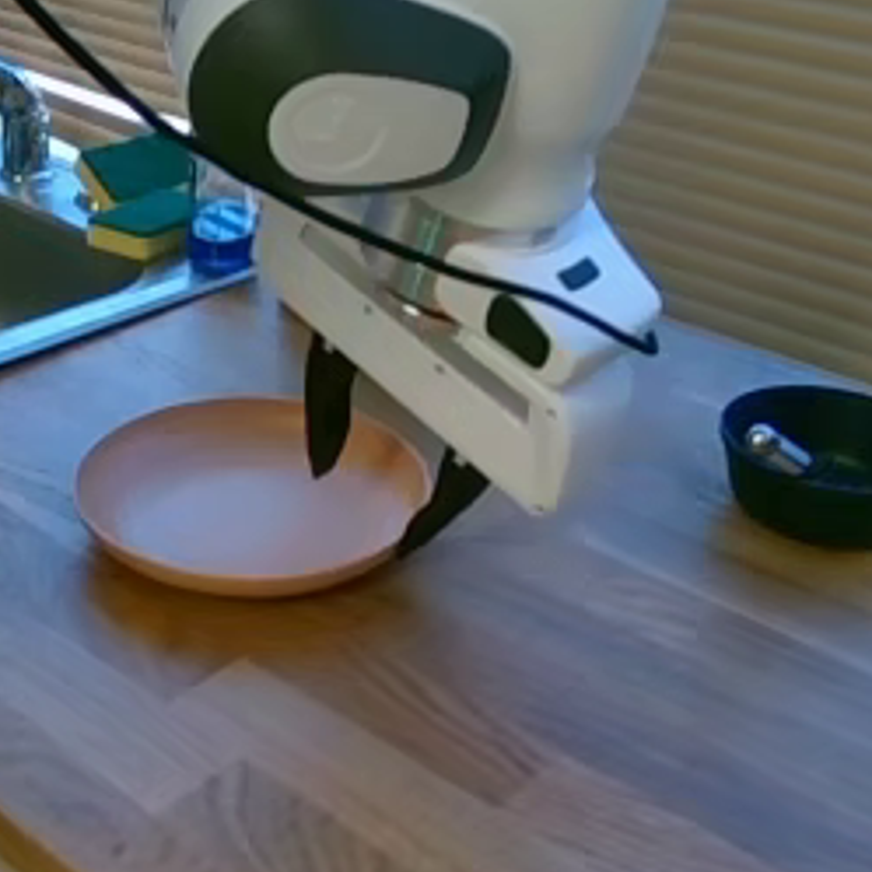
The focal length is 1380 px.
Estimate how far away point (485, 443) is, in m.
0.599
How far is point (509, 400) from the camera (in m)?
0.580
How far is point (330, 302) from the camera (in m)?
0.636
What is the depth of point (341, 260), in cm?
62.2
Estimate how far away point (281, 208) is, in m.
0.632
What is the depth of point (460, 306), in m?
0.546
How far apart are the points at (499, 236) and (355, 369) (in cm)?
15.8
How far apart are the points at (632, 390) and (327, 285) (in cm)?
14.9
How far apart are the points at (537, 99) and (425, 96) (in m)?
0.052
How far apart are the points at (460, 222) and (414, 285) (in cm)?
3.8
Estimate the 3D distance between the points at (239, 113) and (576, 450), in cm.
19.9
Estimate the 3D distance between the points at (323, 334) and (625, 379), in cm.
15.8
